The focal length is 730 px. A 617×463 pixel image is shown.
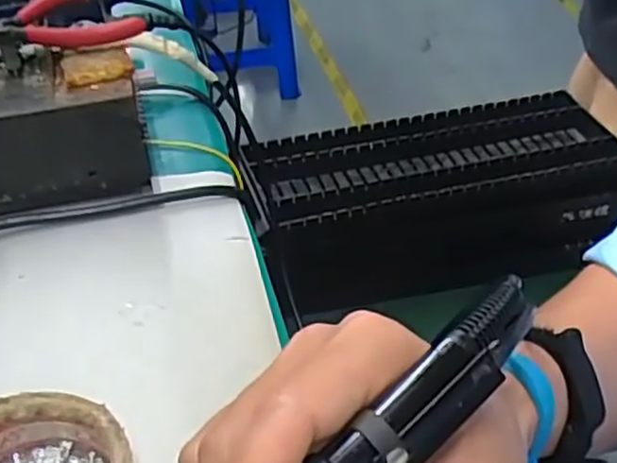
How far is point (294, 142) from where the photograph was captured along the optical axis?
0.766m

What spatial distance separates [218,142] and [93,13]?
12.8 cm

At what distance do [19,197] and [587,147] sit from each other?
0.592 meters

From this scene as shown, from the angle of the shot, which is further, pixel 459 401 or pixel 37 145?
pixel 37 145

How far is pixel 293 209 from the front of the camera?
2.286ft

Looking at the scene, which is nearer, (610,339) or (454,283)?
(610,339)

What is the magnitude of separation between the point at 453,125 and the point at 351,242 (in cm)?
19.9

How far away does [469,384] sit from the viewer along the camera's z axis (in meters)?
0.219

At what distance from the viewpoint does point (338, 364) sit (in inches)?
8.44

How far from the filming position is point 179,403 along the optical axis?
35.5cm

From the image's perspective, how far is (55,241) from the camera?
434mm

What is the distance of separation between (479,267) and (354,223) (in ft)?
0.530

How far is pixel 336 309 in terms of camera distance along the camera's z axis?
76.5cm

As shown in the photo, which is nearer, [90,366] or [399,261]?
[90,366]

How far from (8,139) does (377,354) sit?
285 mm

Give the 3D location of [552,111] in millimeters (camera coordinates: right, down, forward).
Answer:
(279, -138, 843)

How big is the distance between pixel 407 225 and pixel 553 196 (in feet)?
0.545

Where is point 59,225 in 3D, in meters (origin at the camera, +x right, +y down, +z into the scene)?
(-0.150, -0.004, 0.439)

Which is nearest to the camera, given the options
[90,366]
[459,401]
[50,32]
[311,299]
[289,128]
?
[459,401]

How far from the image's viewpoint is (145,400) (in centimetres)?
35.5

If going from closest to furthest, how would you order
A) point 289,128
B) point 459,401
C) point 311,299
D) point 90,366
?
point 459,401 → point 90,366 → point 311,299 → point 289,128

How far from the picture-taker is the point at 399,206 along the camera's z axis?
2.340ft

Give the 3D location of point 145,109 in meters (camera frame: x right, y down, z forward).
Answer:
(-0.121, -0.090, 0.540)
